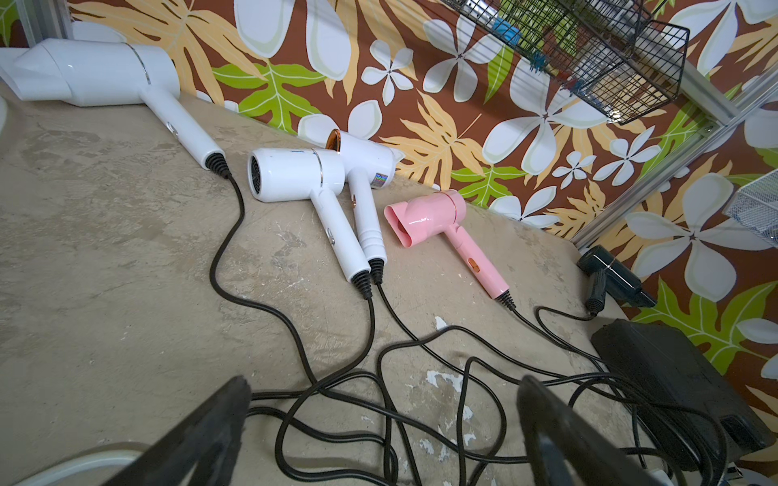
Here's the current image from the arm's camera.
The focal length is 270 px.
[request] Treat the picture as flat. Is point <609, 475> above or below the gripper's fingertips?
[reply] In the picture, point <609, 475> is below the gripper's fingertips.
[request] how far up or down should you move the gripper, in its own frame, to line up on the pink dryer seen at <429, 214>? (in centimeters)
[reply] For the arm to point straight at the pink dryer seen at <429, 214>, its up/down shift in gripper coordinates is 7.4 centimeters down.
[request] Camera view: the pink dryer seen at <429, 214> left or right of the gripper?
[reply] For alignment with the pink dryer seen at <429, 214>, the direction of travel is right.
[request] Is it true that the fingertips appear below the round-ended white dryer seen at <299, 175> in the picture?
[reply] Yes.
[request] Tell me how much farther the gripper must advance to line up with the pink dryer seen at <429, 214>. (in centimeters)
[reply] Along where the gripper points, the separation between its tips and the pink dryer seen at <429, 214> is 33.5 centimeters.
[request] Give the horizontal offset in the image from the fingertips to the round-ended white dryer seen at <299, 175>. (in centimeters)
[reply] The arm's lateral step to align the jaws with the round-ended white dryer seen at <299, 175> is 11.3 centimeters left.
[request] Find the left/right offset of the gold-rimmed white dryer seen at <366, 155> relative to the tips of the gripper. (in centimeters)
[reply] The TCP must translate sideways to align with the gold-rimmed white dryer seen at <366, 155>, by 3.2 centimeters left.
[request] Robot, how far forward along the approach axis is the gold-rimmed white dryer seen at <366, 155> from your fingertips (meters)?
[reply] Ignoring sideways offset, the gold-rimmed white dryer seen at <366, 155> is ahead of the fingertips along the tool axis by 0.391 meters.
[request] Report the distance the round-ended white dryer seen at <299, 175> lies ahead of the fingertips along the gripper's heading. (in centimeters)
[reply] Moving straight along its axis, the tool tip reaches the level of the round-ended white dryer seen at <299, 175> after 28.8 centimeters.
